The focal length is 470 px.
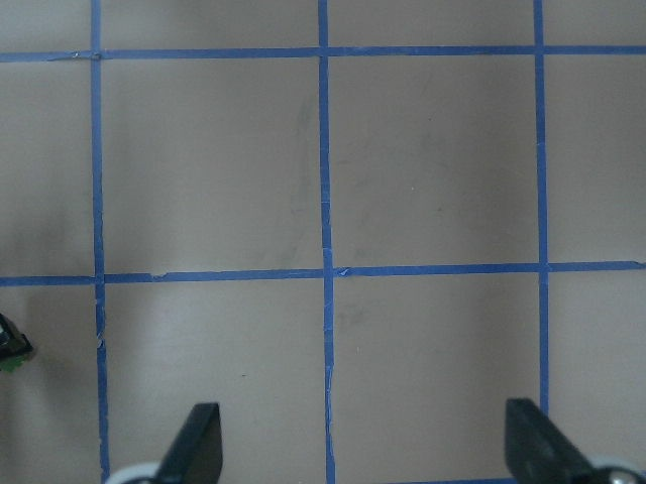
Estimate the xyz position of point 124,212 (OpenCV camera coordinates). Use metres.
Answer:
(-0.212, -0.033, 0.497)

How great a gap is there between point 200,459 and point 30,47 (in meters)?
0.531

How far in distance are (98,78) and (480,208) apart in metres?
0.431

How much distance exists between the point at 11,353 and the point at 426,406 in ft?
1.364

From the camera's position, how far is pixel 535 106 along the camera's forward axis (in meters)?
0.508

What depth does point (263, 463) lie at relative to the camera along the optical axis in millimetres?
506

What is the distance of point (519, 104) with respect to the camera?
50.8 centimetres

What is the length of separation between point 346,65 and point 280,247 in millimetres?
208

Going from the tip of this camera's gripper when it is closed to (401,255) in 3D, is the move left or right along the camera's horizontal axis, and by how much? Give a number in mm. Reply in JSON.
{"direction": "right", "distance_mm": 71}

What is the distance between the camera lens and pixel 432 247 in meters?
0.508

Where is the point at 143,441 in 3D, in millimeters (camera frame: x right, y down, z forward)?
(-194, 212, 502)

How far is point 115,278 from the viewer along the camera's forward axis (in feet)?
1.633

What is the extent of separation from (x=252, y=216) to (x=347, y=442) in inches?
10.46

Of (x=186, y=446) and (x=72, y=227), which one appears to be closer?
(x=186, y=446)

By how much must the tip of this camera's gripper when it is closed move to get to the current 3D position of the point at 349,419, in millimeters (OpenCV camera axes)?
(15, 134, 348)

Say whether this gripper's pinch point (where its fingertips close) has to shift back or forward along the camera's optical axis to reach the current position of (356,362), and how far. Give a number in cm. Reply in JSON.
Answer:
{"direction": "forward", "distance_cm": 34.7}

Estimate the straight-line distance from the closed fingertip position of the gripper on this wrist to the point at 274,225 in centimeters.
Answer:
35.7

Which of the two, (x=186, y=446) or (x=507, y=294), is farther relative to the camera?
(x=507, y=294)

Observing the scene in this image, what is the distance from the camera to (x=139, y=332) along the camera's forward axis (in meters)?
0.500

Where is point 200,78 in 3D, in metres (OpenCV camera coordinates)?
(-0.132, -0.176, 0.497)

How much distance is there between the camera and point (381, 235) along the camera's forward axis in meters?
0.506

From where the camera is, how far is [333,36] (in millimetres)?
501

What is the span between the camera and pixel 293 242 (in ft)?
1.651

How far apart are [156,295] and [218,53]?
0.873 ft
